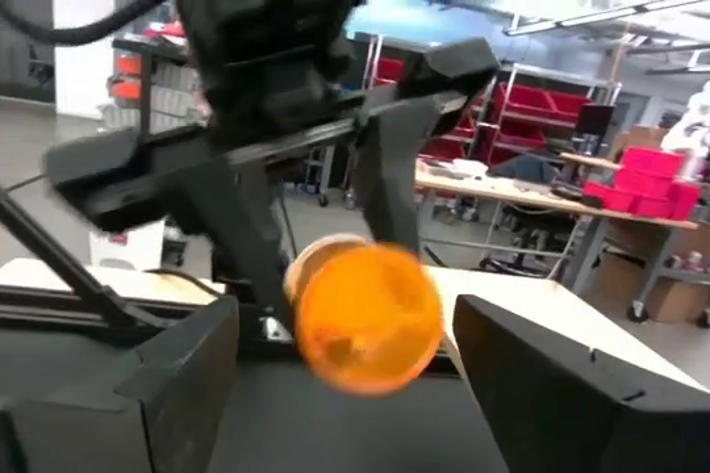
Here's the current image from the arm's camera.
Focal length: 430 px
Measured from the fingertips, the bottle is 1 cm away.
